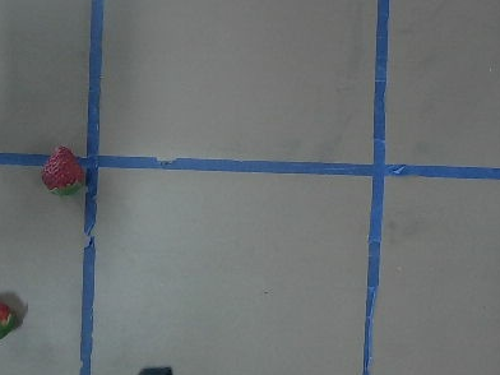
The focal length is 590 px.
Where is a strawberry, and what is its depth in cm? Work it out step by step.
Position in the image: (64, 175)
Opposite edges: (49, 159), (79, 189)
Apparent size = sqrt((79 - 49)^2 + (189 - 159)^2) = 42 px
True size: about 3.4 cm
Distance = focal length * true size / apparent size = 590 * 3.4 / 42 = 47.8 cm
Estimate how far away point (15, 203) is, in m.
0.50
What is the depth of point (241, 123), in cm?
50.5
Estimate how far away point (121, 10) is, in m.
0.50
